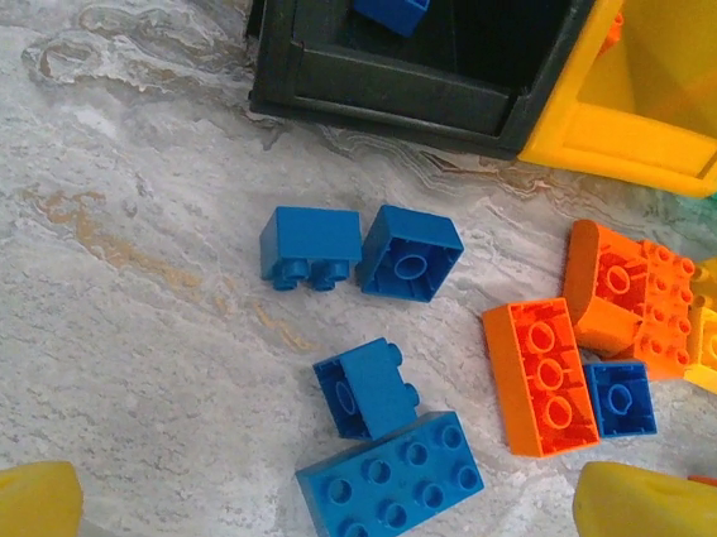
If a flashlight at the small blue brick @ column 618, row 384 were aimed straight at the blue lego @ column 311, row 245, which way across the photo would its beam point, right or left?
Left
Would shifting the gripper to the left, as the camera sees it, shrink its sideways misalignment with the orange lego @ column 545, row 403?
No
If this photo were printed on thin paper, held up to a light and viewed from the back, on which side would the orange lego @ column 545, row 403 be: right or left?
Left
